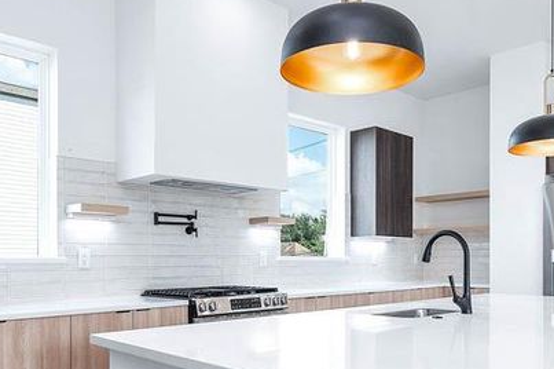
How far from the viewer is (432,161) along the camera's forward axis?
245 inches

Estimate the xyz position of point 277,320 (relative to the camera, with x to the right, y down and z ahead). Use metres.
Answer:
(0.00, 0.53, 2.07)

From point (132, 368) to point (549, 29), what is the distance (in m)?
4.31

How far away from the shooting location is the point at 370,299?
182 inches

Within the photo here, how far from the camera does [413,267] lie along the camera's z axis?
19.7 feet

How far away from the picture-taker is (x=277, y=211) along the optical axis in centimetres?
464

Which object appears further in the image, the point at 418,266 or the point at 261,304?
the point at 418,266

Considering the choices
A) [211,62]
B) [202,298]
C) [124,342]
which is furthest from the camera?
[211,62]

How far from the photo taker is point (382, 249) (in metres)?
5.71

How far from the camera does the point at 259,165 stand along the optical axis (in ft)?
13.3

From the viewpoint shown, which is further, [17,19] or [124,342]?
[17,19]

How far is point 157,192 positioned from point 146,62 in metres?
0.87

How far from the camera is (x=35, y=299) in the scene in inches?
129

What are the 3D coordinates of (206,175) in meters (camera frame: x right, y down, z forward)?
(-0.46, -0.04, 3.74)

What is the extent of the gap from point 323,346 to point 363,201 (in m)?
4.01

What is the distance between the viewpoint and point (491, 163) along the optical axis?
505cm

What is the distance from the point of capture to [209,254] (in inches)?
163

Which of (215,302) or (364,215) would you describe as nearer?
(215,302)

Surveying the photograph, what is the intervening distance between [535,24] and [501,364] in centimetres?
403

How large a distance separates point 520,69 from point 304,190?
2.21 m

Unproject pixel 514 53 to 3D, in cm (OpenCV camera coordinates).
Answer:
(214, -114, 497)

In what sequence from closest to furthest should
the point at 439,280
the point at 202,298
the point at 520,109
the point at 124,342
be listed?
1. the point at 124,342
2. the point at 202,298
3. the point at 520,109
4. the point at 439,280

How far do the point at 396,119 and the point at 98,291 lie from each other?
3.75m
